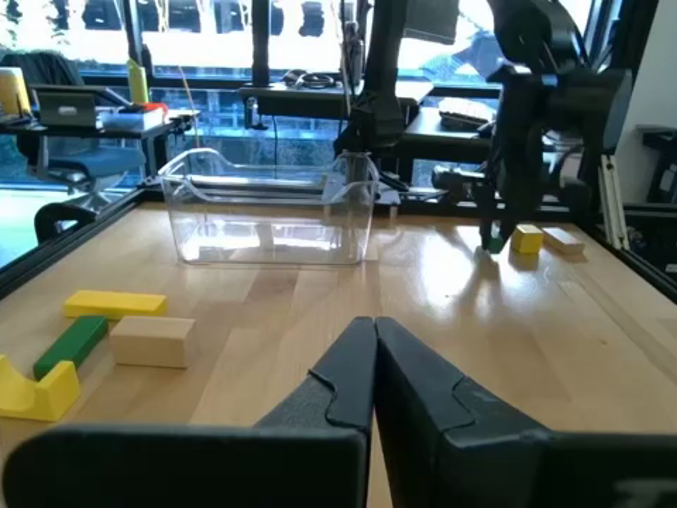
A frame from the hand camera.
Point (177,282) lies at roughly 0.51 m from the camera.
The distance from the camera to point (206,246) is 0.56 m.
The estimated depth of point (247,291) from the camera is 0.50 m.
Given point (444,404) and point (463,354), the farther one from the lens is point (463,354).
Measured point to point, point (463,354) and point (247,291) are 0.24 m apart.
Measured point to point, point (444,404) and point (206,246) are 0.53 m apart.
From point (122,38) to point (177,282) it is 3.39 m.
